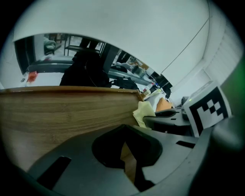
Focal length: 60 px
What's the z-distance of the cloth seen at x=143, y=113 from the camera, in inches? 6.5 inches
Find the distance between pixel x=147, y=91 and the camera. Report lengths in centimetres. 21.5 centimetres
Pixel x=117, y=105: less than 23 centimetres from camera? yes
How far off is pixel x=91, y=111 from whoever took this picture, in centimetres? 11.7 centimetres
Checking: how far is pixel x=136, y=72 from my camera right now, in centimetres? 126.5 centimetres
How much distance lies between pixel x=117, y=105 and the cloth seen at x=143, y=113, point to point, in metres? 0.081 metres
